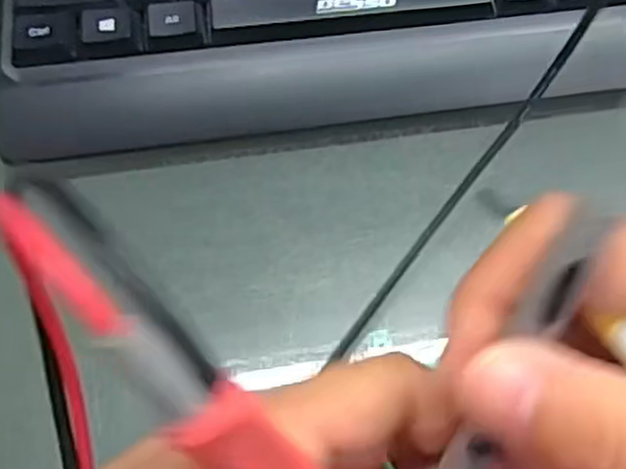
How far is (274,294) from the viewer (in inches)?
10.74

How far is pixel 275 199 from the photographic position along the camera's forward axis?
0.291 metres

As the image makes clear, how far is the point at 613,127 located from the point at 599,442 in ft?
0.636

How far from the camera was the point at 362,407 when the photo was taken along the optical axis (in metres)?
0.159

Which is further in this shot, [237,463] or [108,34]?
[108,34]

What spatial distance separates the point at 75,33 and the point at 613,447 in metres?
0.247

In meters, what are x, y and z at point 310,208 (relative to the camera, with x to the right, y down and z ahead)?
(0.000, -0.010, 0.289)

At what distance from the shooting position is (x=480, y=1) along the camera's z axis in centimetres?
28.6

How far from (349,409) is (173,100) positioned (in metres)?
0.175

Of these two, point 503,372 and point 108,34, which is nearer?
point 503,372

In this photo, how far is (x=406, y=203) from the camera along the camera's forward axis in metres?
0.284

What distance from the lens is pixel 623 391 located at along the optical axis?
129 millimetres

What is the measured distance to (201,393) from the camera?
124 millimetres

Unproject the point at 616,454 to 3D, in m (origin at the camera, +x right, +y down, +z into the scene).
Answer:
(0.053, 0.039, 0.125)

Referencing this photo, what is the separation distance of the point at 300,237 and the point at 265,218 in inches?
0.61

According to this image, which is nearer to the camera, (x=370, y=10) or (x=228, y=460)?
(x=228, y=460)

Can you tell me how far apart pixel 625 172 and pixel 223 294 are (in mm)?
164

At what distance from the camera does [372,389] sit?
161 millimetres

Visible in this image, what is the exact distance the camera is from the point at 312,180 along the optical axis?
0.294m

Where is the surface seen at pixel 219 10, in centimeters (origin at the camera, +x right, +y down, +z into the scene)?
(-3.6, -8.9, 29.1)
